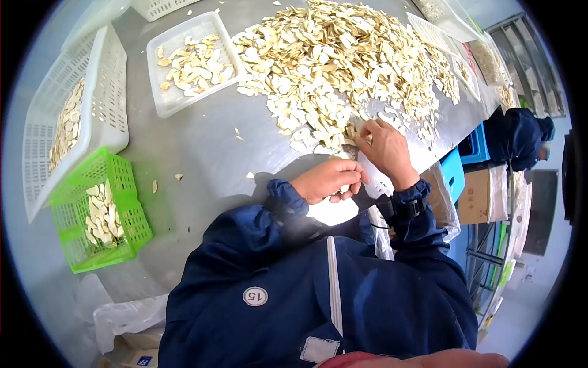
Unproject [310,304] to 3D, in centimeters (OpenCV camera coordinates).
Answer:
(2.4, 13.9, 17.3)

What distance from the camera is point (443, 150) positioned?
1.495ft

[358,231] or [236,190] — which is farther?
[358,231]

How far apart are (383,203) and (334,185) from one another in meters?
0.115

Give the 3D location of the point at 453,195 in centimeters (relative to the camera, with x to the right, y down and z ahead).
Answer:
(88.2, 9.7, 71.7)

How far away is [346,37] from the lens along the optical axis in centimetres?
31.6

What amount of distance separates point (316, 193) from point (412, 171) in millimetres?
180

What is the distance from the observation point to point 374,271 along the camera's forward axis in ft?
0.679

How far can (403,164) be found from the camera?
11.43 inches

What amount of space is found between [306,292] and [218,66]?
17.13 inches

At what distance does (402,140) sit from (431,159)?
0.244 meters

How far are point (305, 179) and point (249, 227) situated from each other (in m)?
0.122

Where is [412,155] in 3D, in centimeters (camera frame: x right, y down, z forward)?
(33.1, -5.9, 42.5)

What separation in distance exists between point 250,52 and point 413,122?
45.7 cm

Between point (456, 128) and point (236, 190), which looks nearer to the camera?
point (236, 190)

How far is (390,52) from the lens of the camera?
35.2 centimetres

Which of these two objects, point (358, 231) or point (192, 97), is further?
point (358, 231)

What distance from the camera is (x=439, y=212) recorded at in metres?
0.611

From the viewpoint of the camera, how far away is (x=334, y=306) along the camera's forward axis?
17.2 cm

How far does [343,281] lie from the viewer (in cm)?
19.5

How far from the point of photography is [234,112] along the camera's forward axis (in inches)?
14.10
